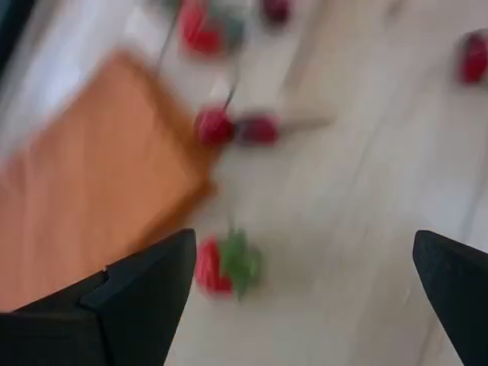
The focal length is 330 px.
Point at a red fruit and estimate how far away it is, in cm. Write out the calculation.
Location: (216, 284)
Opposite edges: (201, 245), (217, 293)
Size in the image = sqrt((217 - 201)^2 + (293 - 245)^2) = 51 px
Physical size: about 2.5 cm
Depth = focal length * physical size / size in the image = 330 * 2.5 / 51 = 16.2 cm
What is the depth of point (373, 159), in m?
0.180
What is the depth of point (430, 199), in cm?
16.9
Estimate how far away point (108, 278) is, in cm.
7.0
